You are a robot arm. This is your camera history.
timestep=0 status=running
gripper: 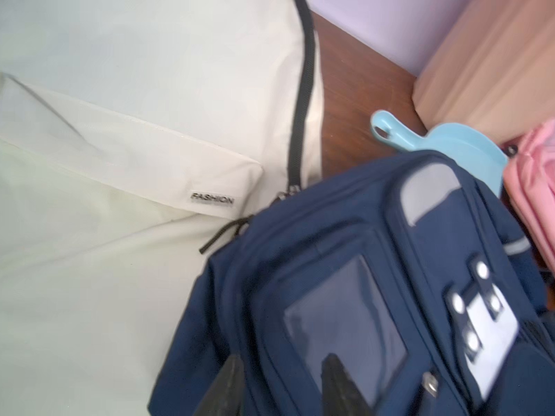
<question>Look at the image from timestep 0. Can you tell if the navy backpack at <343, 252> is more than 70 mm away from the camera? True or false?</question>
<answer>True</answer>
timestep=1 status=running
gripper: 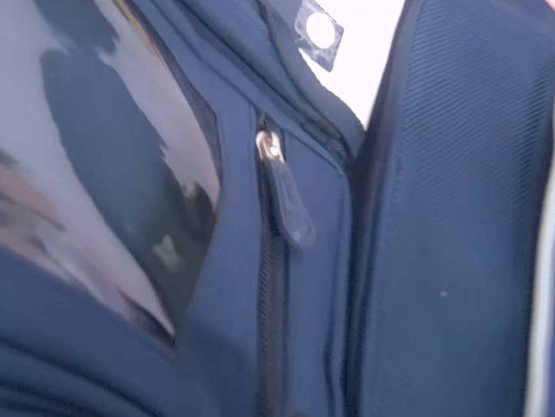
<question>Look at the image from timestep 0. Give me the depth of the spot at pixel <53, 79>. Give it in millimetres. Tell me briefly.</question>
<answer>That's 207 mm.</answer>
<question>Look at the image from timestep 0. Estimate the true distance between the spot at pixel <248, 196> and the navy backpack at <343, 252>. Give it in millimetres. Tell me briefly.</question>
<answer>About 102 mm.</answer>
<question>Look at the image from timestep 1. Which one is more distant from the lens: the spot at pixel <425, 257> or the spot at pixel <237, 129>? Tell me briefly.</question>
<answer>The spot at pixel <425, 257>, I'd say.</answer>
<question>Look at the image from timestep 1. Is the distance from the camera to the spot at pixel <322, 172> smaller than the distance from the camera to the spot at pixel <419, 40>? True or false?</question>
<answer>True</answer>
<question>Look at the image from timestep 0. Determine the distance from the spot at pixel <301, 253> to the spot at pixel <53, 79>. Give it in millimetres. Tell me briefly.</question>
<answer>About 256 mm.</answer>
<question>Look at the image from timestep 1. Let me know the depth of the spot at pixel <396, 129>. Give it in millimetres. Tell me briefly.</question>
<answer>Approximately 176 mm.</answer>
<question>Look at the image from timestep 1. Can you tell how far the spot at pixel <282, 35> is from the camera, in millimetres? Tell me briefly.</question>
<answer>Maybe 154 mm.</answer>
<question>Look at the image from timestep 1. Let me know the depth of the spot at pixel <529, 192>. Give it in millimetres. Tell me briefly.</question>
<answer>That's 198 mm.</answer>
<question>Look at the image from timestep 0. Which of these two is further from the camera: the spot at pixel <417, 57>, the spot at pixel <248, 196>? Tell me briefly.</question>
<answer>The spot at pixel <417, 57> is more distant.</answer>
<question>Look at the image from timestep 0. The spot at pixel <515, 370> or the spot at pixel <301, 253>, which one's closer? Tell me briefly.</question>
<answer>That's the spot at pixel <301, 253>.</answer>
